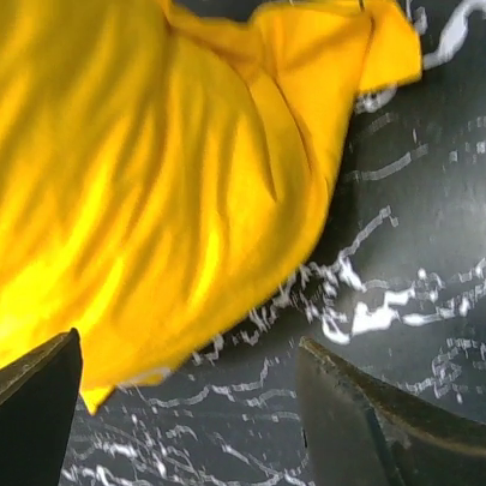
tcp to the yellow fabric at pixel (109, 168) along the approach axis, how far
I need it in cm.
10.8 cm
Measure the sideways offset of the yellow fabric from the jaws. I need it in cm.
3.8 cm to the left
